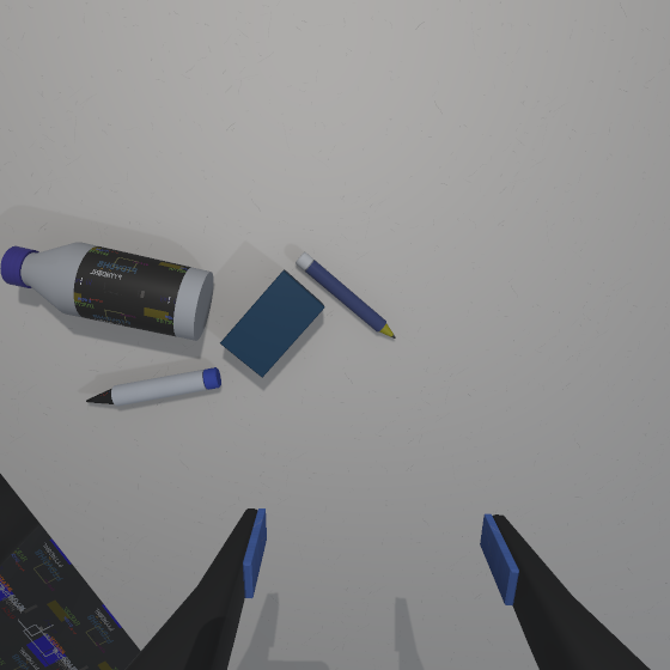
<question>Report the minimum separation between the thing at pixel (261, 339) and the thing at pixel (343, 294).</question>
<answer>~10 millimetres</answer>
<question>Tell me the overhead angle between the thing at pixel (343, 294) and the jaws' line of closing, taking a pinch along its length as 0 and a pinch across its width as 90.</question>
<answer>~39 deg</answer>
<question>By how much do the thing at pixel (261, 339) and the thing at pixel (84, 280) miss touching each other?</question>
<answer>~18 millimetres</answer>
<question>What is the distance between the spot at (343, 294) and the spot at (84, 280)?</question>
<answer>~198 millimetres</answer>
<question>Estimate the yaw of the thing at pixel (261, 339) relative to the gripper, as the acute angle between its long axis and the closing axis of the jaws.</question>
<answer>~49 deg</answer>
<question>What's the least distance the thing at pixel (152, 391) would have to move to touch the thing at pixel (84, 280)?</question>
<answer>~33 millimetres</answer>
